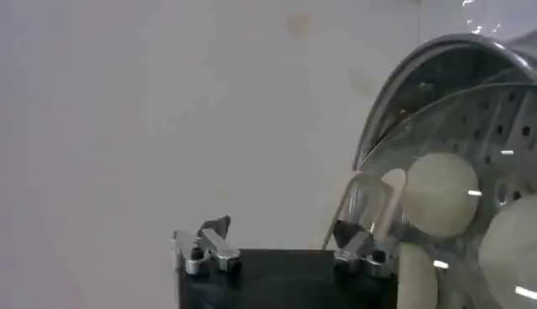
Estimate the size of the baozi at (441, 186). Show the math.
True size ≈ 7.6 cm
Endpoints: (431, 235), (449, 153)
Size in the image = √((449 − 431)² + (235 − 153)²) = 84 px
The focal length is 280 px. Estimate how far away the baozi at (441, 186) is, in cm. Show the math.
Depth = focal length × true size / size in the image = 280 × 7.6 / 84 = 25.3 cm
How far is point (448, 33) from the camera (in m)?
0.575
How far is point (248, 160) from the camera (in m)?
0.605
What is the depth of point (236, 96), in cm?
65.5
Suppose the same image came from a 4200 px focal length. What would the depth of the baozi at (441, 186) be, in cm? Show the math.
Depth = focal length × true size / size in the image = 4200 × 7.6 / 84 = 380.0 cm
